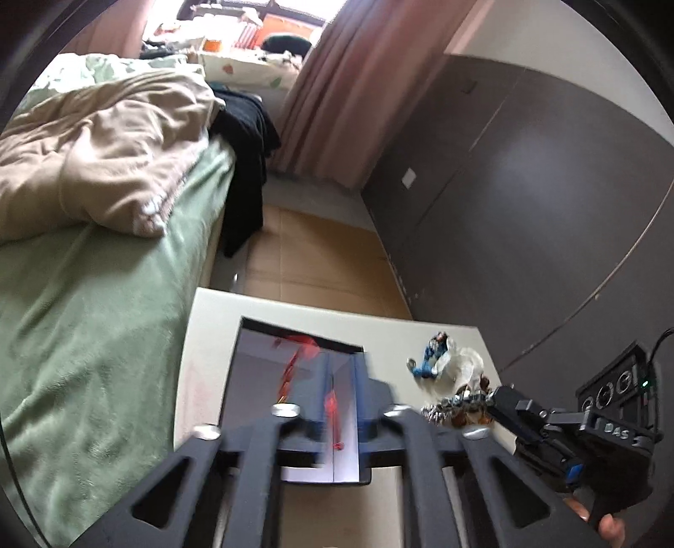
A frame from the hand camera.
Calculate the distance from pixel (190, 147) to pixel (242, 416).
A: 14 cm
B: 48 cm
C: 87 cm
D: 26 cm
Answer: B
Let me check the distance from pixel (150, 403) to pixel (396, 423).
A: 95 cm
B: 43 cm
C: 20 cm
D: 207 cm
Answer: C
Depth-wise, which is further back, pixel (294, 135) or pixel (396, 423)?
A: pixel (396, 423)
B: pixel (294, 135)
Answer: B
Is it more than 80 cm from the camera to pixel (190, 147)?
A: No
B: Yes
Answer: A
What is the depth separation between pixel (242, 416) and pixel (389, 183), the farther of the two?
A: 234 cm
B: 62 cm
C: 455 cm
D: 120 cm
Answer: D
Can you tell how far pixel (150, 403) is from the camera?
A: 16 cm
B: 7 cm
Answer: A
